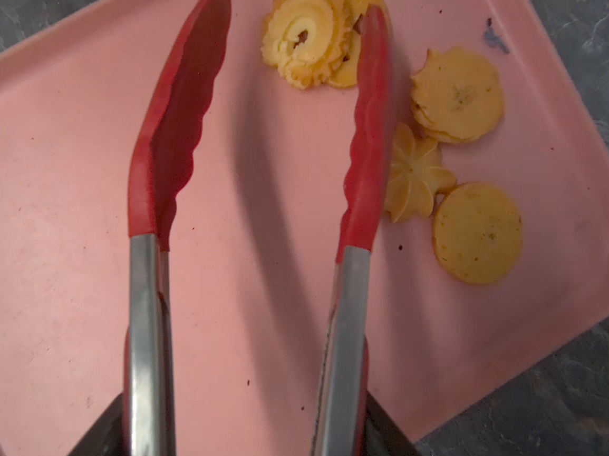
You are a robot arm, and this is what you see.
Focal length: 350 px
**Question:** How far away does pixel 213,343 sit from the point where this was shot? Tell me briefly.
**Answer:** That's 15.7 centimetres.

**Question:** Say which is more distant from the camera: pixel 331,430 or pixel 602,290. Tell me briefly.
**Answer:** Pixel 602,290 sits farther back.

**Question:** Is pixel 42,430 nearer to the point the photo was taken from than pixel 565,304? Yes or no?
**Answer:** yes

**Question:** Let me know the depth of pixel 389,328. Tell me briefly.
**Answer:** The depth is 17.4 centimetres.

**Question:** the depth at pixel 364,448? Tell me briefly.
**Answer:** About 8.2 centimetres.

